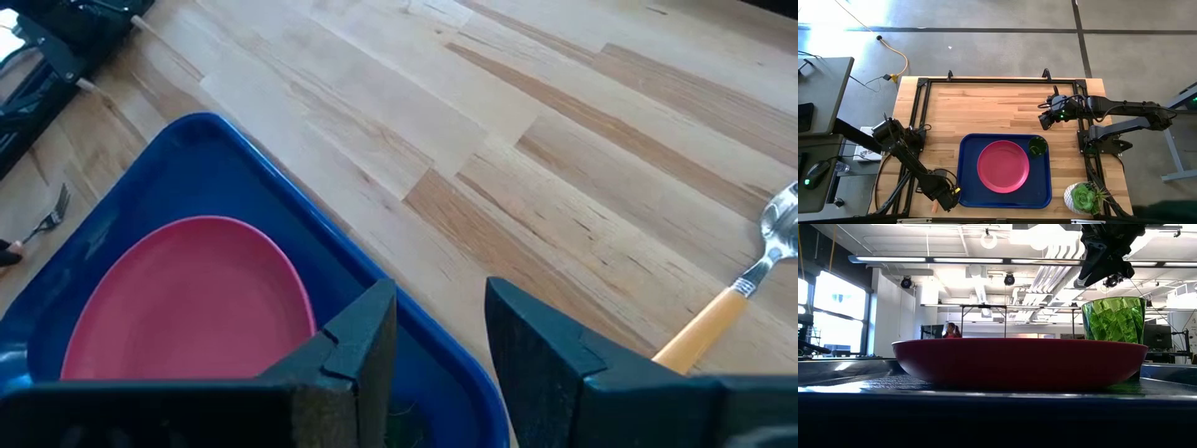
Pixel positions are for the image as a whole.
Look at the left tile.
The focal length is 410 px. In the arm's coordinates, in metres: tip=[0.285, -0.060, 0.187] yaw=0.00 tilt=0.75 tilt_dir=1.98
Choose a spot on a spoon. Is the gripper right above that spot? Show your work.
Spoon: pixel (747, 288)
Going straight down, the gripper lands at: (519, 331)
Offset right in the image ≈ 0.139 m
Offset up in the image ≈ 0.023 m
Image right, in the arm's axes = (cos(yaw), sin(yaw)) = (cos(0.00), sin(0.00)) = (1.000, 0.000)
Image up, in the arm's axes = (-sin(yaw), cos(yaw)) = (0.000, 1.000)
Move = offset right × image right + offset up × image up = 0.139 × (1.000, 0.000) + 0.023 × (0.000, 1.000) = (0.139, 0.023) m
Target = tip + move = (0.285, -0.060) + (0.139, 0.023) = (0.424, -0.037) m
Distance to move = √(0.139² + 0.023²) = 0.141 m
Lined up (within 0.02 m)? 0.141 ≥ 0.02, so no
